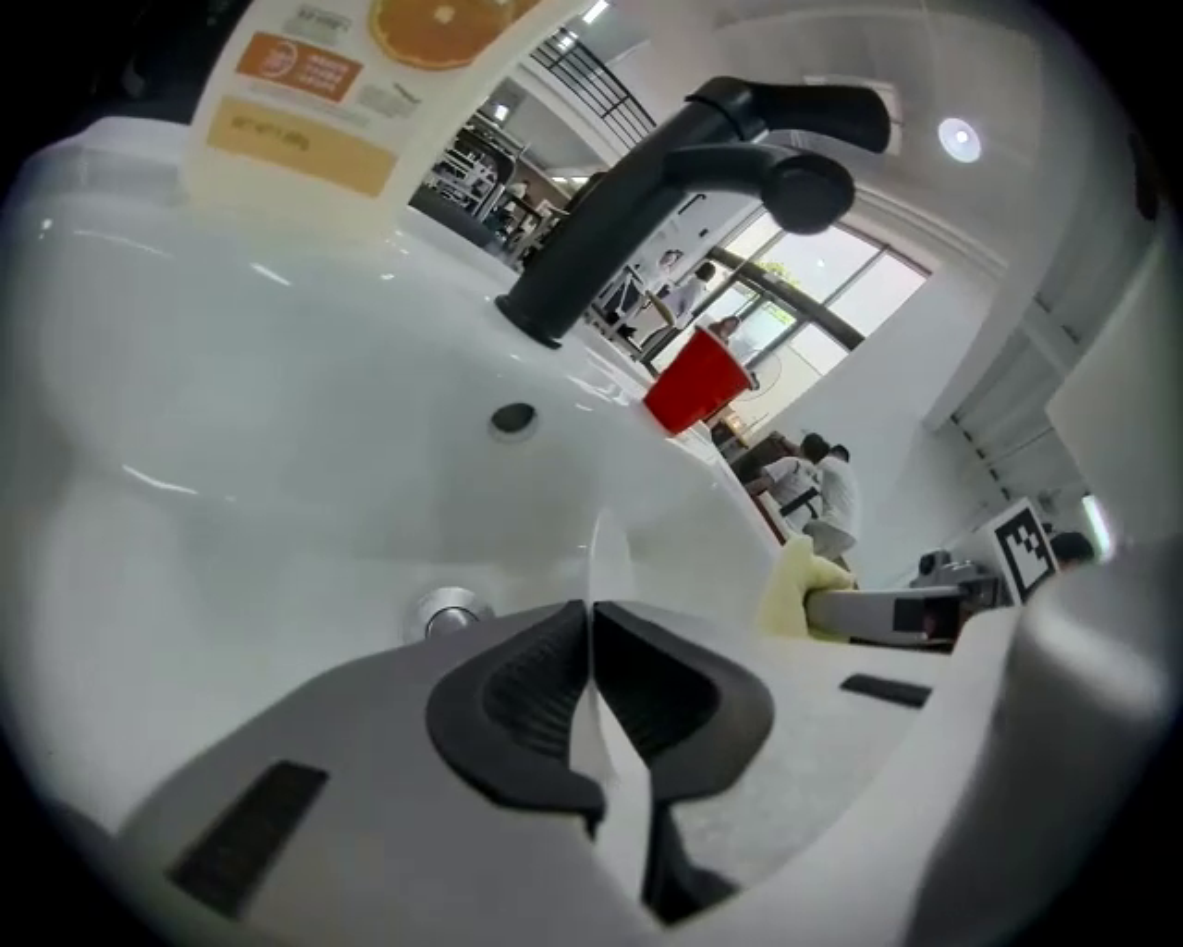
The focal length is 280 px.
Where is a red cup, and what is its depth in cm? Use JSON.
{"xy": [705, 376], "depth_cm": 19.9}
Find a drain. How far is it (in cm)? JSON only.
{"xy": [450, 609], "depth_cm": 14.6}
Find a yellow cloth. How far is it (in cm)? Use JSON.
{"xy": [803, 574], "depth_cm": 14.0}
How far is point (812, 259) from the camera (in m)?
3.015
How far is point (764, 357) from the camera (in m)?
3.474
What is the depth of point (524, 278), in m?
0.124
